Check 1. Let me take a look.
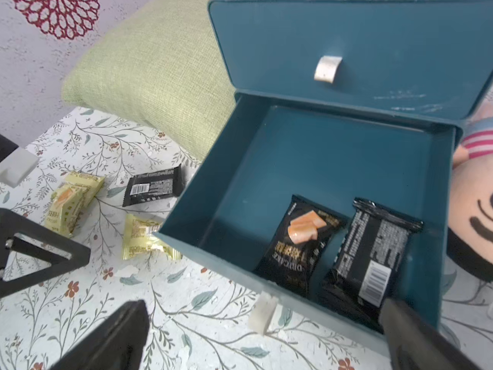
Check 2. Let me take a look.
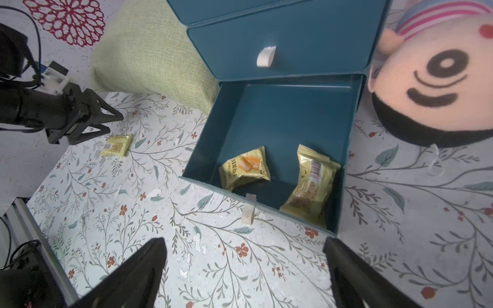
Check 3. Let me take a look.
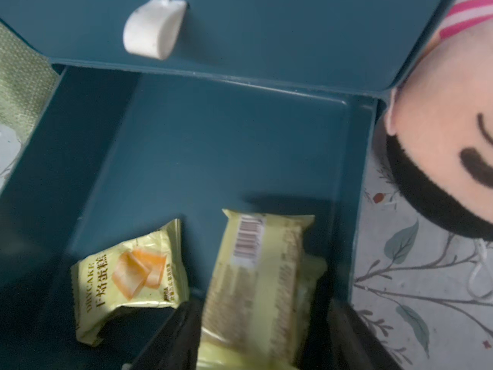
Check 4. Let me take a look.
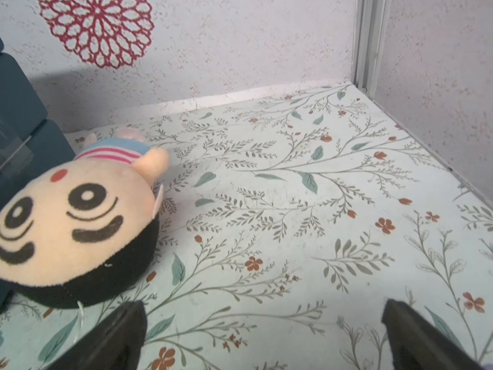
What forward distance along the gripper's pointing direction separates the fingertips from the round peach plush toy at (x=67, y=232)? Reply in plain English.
The round peach plush toy at (x=67, y=232) lies ahead of the gripper tips, along the gripper axis, by 74 millimeters.
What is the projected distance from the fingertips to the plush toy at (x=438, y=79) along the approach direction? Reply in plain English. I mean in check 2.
Along the tool axis, the plush toy at (x=438, y=79) sits beyond the tool tip by 90 millimeters.
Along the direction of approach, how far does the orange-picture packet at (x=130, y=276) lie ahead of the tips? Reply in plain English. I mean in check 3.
The along-axis distance from the fingertips to the orange-picture packet at (x=130, y=276) works out to 47 millimeters.
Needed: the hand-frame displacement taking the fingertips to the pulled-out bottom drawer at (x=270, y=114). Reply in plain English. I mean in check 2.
Seen from the gripper's frame, the fingertips reach the pulled-out bottom drawer at (x=270, y=114) by moving 39 millimeters to the right, 11 millimeters up and 217 millimeters forward.
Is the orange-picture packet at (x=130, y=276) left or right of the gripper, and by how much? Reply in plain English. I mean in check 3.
Measured left/right from the fingertips, the orange-picture packet at (x=130, y=276) sits 80 millimeters to the left.
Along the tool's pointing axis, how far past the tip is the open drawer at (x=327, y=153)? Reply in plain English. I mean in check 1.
The remaining forward travel before the fingers are even with the open drawer at (x=327, y=153) is 184 millimeters.
